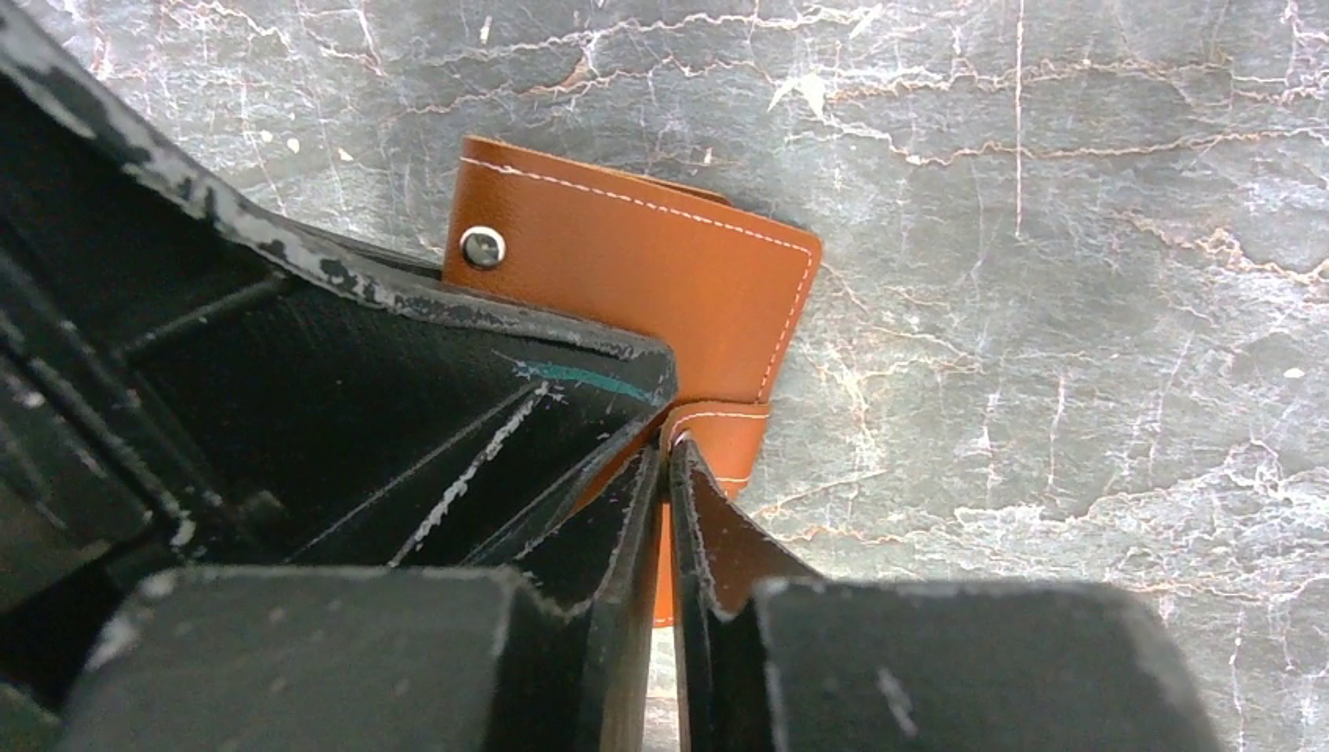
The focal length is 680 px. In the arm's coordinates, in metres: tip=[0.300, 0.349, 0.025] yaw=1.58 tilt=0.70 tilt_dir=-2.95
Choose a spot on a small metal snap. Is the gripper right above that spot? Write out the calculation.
Small metal snap: pixel (481, 242)
Spot straight below the gripper: (653, 454)
Offset right in the image ~ -0.022 m
Offset up in the image ~ 0.046 m
Image right, in the arm's axes = (cos(yaw), sin(yaw)) = (cos(1.58), sin(1.58)) = (-0.009, 1.000)
Image up, in the arm's axes = (-sin(yaw), cos(yaw)) = (-1.000, -0.009)
Move = offset right * image right + offset up * image up = -0.022 * (-0.009, 1.000) + 0.046 * (-1.000, -0.009) = (-0.046, -0.022) m
Goal = tip + move = (0.300, 0.349) + (-0.046, -0.022) = (0.254, 0.327) m
Distance to move = sqrt((-0.046)**2 + (-0.022)**2) = 0.051 m
Lined up (within 0.02 m)? 0.051 >= 0.02, so no
